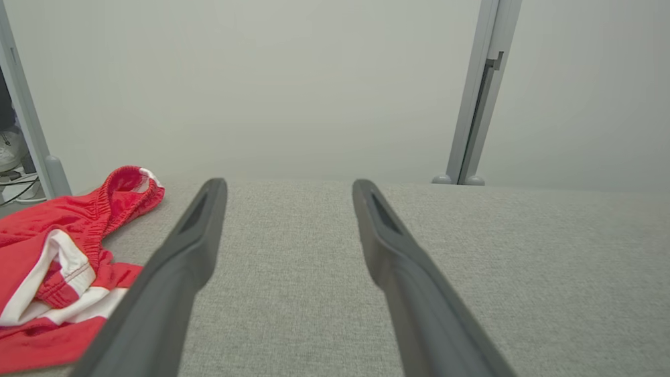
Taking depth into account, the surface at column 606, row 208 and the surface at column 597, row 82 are 373 mm apart.
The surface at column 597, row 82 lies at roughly 645 mm from the camera.
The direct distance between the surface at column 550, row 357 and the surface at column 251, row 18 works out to 641 mm.
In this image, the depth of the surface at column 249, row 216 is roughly 355 mm.
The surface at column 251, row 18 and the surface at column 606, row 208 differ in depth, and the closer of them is the surface at column 606, row 208.
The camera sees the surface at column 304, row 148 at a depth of 725 mm.
